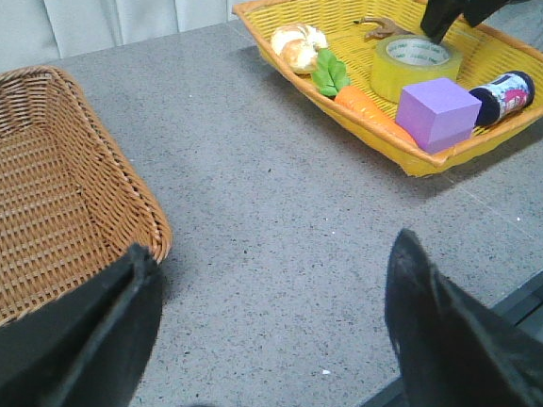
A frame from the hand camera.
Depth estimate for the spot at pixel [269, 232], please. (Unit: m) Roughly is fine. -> roughly 0.44 m
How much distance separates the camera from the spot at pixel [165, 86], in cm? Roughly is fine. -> roughly 63 cm
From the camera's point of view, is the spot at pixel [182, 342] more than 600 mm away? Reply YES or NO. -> NO
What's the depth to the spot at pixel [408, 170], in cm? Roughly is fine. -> roughly 46 cm
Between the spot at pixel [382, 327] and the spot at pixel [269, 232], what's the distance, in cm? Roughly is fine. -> roughly 13 cm
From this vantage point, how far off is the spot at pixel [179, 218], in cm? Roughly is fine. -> roughly 45 cm
